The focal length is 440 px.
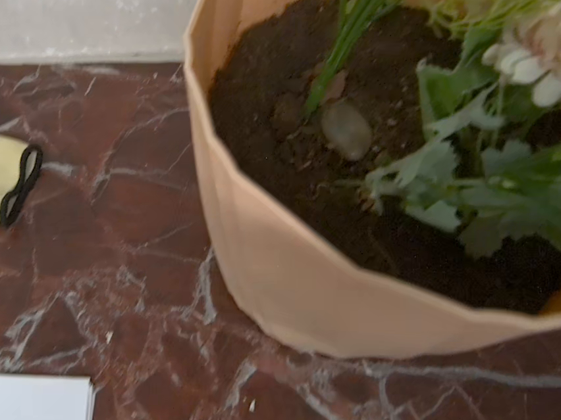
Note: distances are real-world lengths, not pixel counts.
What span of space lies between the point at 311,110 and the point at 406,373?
18.0 centimetres

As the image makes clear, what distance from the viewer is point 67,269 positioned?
301mm

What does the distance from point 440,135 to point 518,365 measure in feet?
0.697

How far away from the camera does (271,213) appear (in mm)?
145

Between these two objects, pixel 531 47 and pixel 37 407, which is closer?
pixel 531 47

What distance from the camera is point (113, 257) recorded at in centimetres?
31.3

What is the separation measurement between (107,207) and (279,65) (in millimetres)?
174

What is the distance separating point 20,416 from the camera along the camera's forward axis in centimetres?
25.4

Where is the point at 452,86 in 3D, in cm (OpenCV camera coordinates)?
(6.2, -4.5, 19.9)

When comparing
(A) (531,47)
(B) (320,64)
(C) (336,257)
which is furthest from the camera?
(B) (320,64)

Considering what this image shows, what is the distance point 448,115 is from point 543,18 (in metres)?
0.040

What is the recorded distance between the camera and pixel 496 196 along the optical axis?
0.186m

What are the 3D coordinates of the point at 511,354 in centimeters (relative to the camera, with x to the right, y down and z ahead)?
(14.0, 8.7, 34.3)

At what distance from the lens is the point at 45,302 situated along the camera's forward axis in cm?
28.8

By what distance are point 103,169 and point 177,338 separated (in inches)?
5.62

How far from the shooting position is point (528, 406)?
331 mm

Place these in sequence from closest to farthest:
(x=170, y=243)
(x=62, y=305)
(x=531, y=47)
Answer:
(x=531, y=47), (x=62, y=305), (x=170, y=243)

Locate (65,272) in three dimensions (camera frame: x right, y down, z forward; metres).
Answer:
(-0.158, 0.044, 0.301)

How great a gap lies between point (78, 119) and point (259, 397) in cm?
25.5

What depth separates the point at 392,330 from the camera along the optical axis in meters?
0.179

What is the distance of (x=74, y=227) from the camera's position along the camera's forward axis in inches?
12.46

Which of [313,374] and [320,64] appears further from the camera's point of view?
[313,374]

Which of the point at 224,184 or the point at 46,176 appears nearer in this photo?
the point at 224,184
